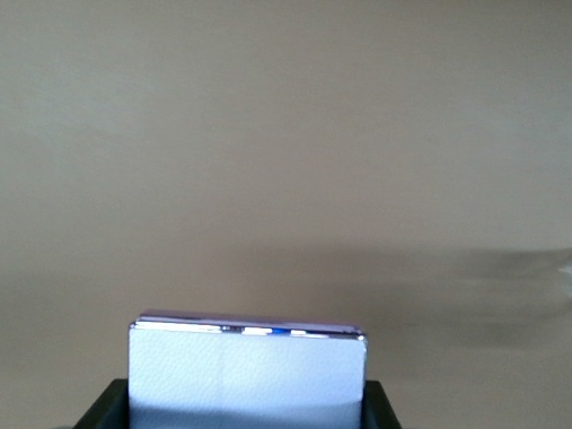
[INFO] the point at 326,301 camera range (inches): 17.0
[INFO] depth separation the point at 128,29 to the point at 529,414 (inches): 3.0
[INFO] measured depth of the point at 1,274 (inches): 15.7
